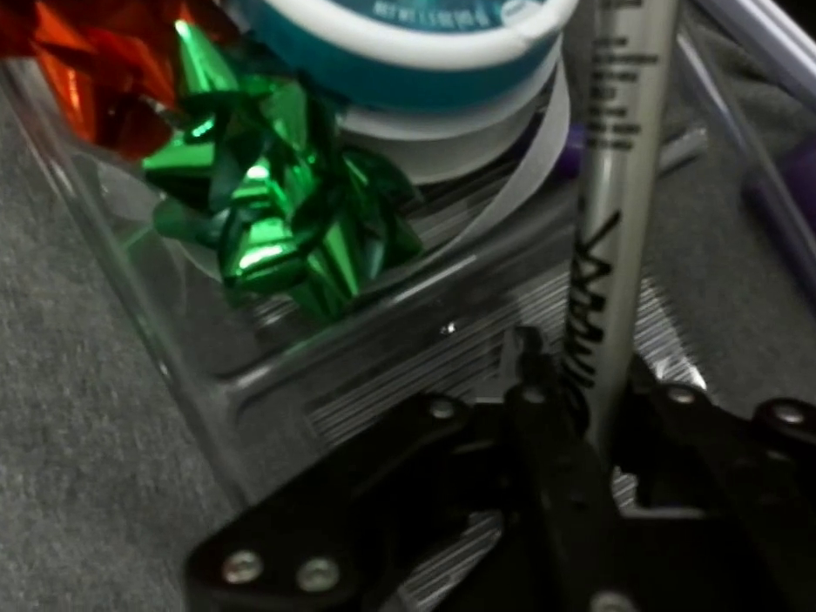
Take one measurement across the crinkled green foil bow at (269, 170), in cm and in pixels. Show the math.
Actual size ~ 4.1 cm
Edges: (202, 246), (327, 105)
Size in the image = sqrt((327 - 202)**2 + (246 - 105)**2) = 188 px
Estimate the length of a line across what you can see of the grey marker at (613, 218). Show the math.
Actual size ~ 1.2 cm
Edges: (580, 214), (646, 223)
Size in the image = sqrt((646 - 580)**2 + (223 - 214)**2) = 67 px
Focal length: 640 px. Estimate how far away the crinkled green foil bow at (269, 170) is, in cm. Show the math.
Depth = focal length * actual size / size in the image = 640 * 4.1 / 188 = 14.0 cm
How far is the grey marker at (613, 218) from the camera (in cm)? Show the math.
Depth = focal length * actual size / size in the image = 640 * 1.2 / 67 = 11.5 cm
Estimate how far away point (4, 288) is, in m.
0.167
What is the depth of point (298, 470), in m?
0.174
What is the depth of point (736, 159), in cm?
19.9
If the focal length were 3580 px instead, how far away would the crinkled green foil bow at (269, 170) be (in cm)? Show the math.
Depth = focal length * actual size / size in the image = 3580 * 4.1 / 188 = 78.1 cm
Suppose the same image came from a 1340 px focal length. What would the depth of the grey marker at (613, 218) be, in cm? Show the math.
Depth = focal length * actual size / size in the image = 1340 * 1.2 / 67 = 24.0 cm
